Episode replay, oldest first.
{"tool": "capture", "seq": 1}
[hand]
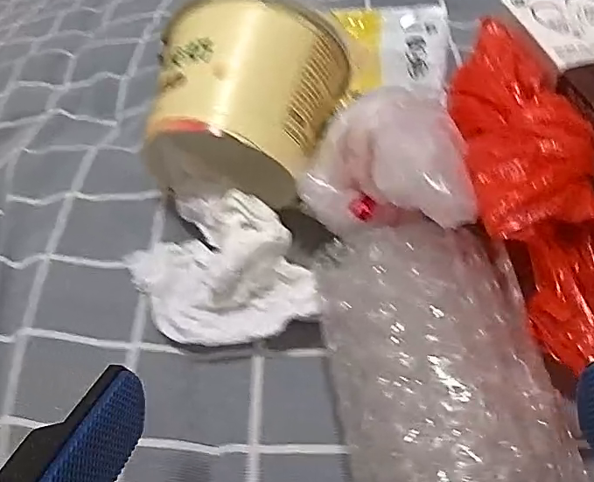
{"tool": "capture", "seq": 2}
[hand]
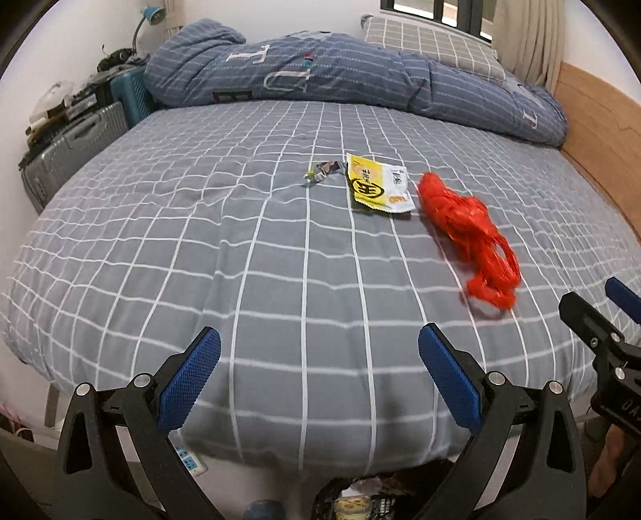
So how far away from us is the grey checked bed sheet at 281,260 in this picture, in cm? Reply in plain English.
I'd say 21.2 cm.
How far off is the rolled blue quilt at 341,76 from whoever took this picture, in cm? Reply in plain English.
I'd estimate 59.7 cm.
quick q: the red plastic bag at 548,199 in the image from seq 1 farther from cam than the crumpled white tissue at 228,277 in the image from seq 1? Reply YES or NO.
NO.
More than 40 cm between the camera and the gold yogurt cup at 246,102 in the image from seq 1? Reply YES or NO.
NO.
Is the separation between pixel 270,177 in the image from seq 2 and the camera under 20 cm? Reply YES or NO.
NO.
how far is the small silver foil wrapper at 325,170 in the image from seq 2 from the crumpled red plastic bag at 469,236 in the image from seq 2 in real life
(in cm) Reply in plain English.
Close to 20.1 cm.
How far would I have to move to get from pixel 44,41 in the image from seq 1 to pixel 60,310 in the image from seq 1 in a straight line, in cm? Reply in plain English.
Roughly 26.3 cm in a straight line.
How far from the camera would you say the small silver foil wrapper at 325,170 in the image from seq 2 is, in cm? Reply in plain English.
31.5 cm from the camera.
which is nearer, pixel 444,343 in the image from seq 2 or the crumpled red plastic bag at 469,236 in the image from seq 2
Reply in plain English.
It looks like pixel 444,343 in the image from seq 2 is nearer.
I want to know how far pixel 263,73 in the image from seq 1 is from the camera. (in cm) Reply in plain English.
Approximately 19.0 cm.
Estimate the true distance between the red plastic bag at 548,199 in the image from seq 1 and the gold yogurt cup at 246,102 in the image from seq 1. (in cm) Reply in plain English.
10.8 cm or so.
